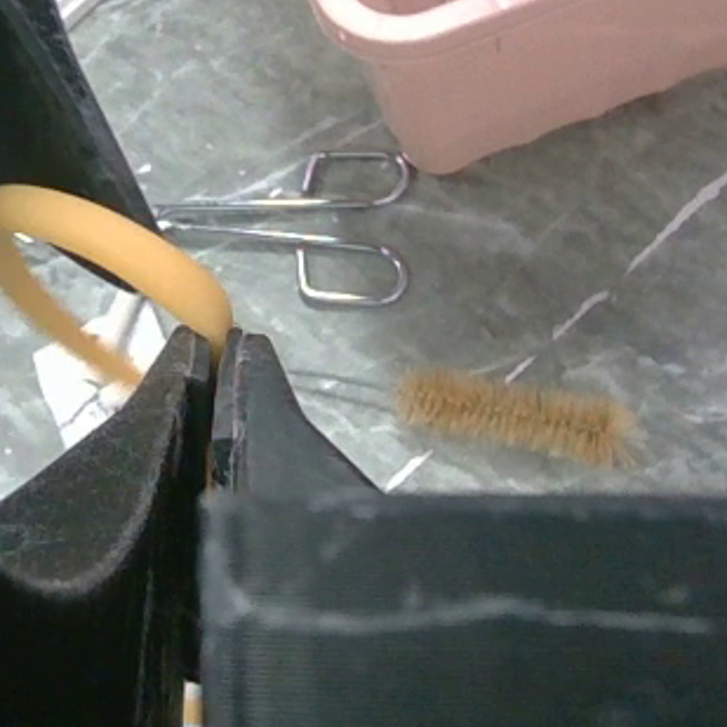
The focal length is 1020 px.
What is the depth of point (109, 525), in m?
0.078
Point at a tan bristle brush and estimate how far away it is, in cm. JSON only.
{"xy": [542, 419], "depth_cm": 40.9}
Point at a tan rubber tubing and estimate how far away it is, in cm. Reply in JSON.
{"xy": [29, 210], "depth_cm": 15.5}
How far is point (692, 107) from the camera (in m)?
0.453
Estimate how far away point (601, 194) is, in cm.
44.5
